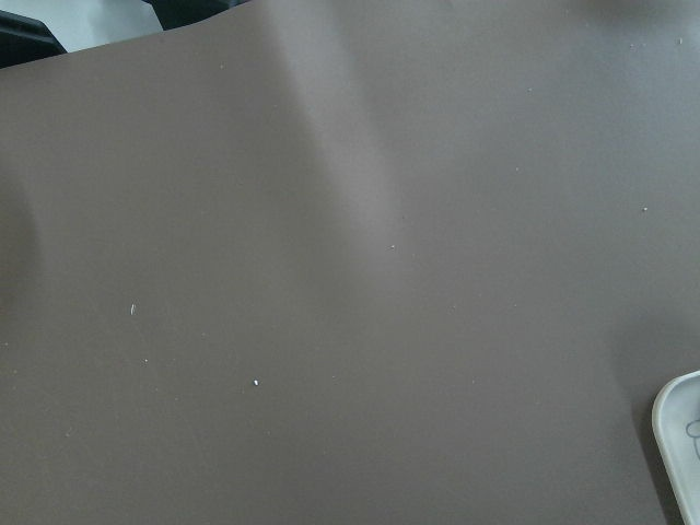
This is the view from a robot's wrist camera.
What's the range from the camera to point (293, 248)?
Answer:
37.3 cm
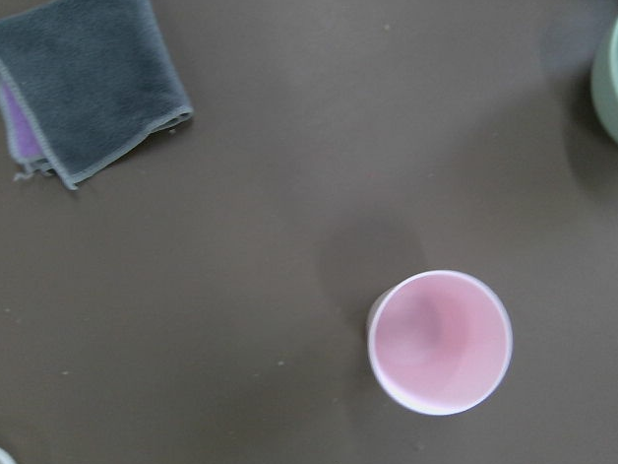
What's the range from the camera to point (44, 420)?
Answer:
31.7 cm
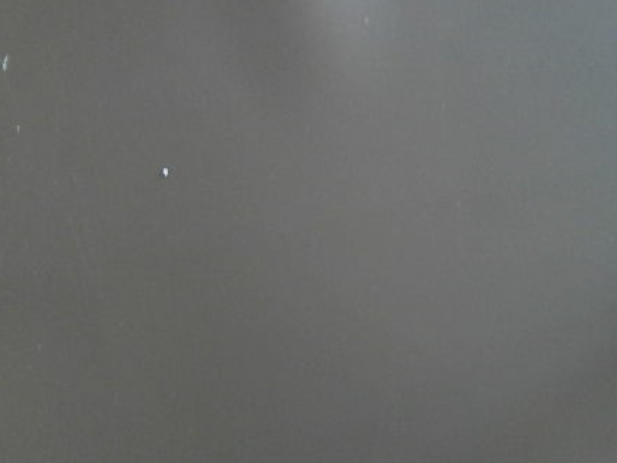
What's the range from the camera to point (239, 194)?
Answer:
34.1 cm
